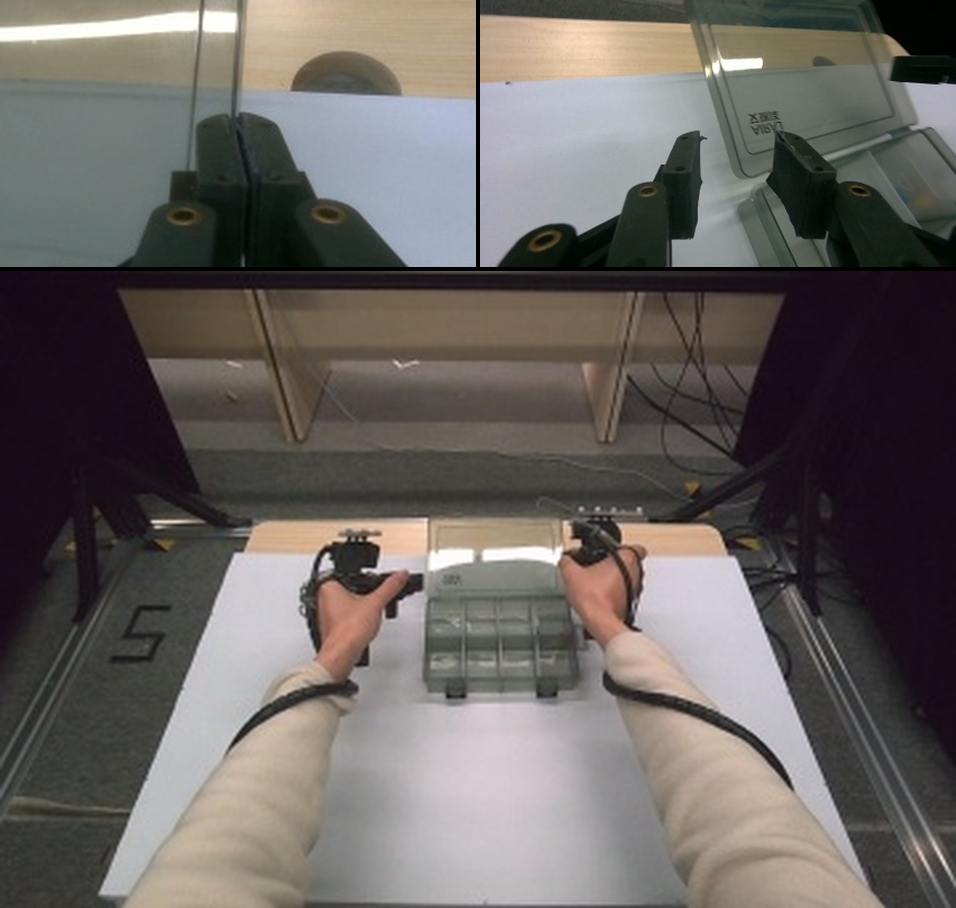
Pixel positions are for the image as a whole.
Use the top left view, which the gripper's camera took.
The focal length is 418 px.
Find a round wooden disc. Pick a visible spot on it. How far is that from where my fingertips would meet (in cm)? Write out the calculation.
Where the fingertips would meet: at (229, 144), depth ≈ 11.2 cm
Round wooden disc: at (346, 75), depth ≈ 19.7 cm
Forward = object depth - fingertip depth = 19.7 - 11.2 = 8.5 cm
Right of the fingertips ≈ 6.3 cm
Down from the fingertips ≈ -2.8 cm
Total distance = √(forward² + right² + down²) = √(8.5² + 6.3² + (-2.8)²) = 10.9 cm
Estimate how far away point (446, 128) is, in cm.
15.4
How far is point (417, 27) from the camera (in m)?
0.203
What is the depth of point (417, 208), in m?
0.143
